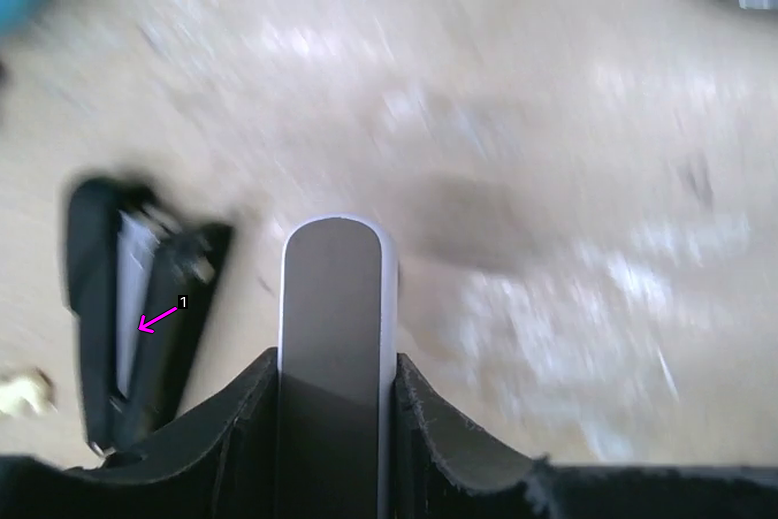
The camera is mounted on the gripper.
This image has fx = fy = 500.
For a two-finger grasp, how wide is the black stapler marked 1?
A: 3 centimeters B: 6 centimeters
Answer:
B
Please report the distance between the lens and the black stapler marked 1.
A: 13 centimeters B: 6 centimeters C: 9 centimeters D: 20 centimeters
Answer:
D
